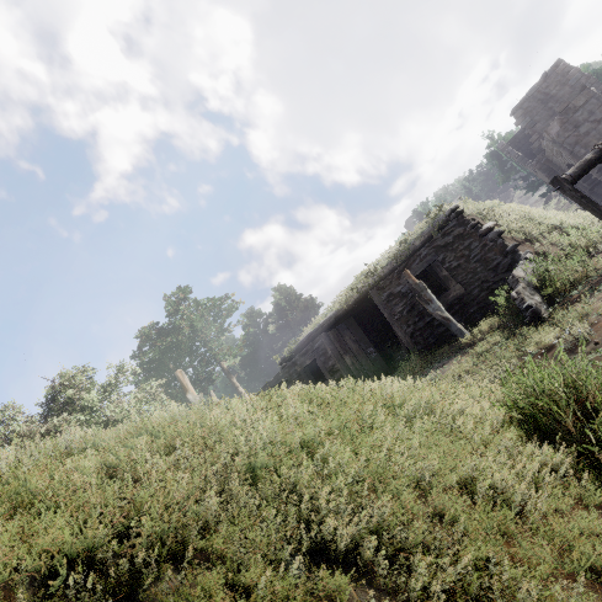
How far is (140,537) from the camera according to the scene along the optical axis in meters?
1.74

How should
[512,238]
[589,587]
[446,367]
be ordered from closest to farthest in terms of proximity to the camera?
[589,587] < [446,367] < [512,238]

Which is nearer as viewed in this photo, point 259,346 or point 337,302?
point 337,302

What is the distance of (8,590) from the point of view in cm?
162

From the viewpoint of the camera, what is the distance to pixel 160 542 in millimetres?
1841

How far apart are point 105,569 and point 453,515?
201 cm

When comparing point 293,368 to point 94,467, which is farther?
point 293,368

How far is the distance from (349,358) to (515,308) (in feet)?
20.0

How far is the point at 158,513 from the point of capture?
1971 mm

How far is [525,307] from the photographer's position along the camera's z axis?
7.37 m

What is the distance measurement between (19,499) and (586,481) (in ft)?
12.1

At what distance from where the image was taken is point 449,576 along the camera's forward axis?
207cm

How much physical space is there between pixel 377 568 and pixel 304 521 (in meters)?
0.42

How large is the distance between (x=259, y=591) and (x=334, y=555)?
1.60ft

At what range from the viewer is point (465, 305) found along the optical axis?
10995 mm

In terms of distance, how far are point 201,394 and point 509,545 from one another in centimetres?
1307

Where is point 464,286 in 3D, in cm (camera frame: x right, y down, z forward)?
(432, -41, 1095)

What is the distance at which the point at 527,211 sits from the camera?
12.1 m

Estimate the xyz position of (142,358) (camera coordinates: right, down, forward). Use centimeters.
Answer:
(-1260, 456, 3026)

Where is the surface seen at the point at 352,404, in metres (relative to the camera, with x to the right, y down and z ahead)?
(0.43, 0.90, 3.53)

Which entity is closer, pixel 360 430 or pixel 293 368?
pixel 360 430

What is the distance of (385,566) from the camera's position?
216 cm

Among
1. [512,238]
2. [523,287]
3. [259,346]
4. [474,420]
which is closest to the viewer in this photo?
[474,420]
